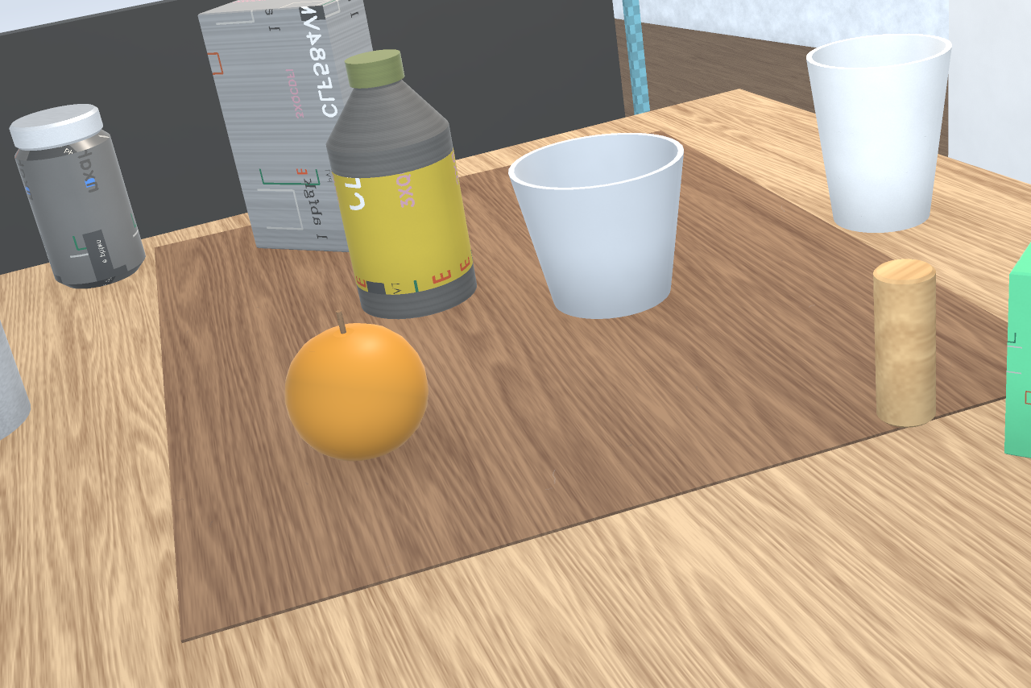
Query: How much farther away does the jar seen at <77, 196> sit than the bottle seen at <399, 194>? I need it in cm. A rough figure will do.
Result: Approx. 13cm.
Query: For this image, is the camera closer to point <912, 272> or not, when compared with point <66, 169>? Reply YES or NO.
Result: YES.
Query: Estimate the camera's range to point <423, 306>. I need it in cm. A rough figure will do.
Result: Approx. 67cm.
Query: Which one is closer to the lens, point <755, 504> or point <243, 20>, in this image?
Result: Point <755, 504>.
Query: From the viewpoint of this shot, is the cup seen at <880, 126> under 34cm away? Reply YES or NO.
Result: NO.
